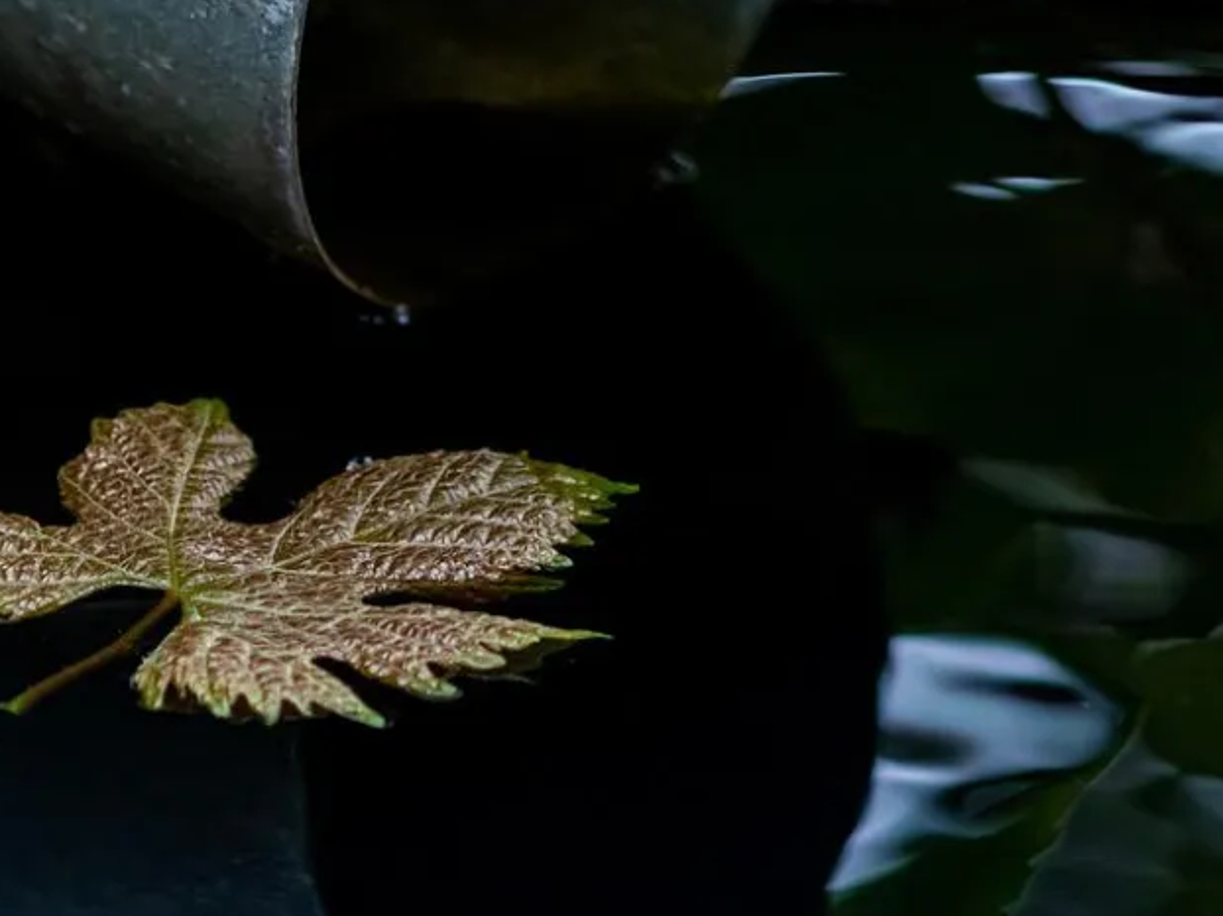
### Could you tell me the width of the leaf stem at (93, 657)?
0.2 centimeters

